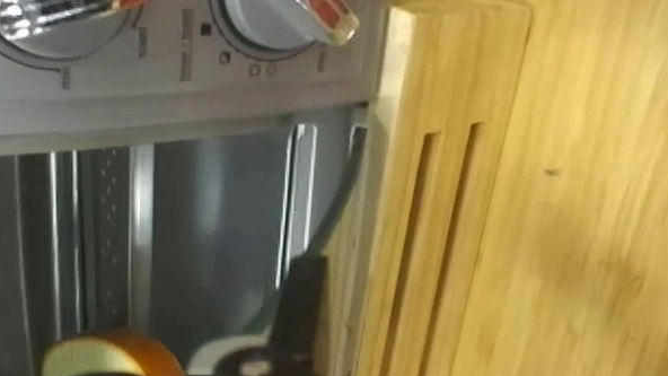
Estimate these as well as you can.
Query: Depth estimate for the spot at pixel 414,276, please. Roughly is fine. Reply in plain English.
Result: 32 cm.
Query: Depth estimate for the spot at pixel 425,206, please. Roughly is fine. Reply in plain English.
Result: 31 cm.
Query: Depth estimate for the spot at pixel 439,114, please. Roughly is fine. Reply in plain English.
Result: 29 cm.
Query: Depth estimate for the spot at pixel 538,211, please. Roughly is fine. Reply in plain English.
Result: 33 cm.
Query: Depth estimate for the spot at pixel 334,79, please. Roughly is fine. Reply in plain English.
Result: 25 cm.
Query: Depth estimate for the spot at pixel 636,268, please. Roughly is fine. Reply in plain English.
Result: 30 cm.
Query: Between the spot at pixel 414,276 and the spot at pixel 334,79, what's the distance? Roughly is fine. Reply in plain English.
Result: Close to 11 cm.
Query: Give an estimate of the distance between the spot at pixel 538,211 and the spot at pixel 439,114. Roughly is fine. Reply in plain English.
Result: About 7 cm, straight-line.
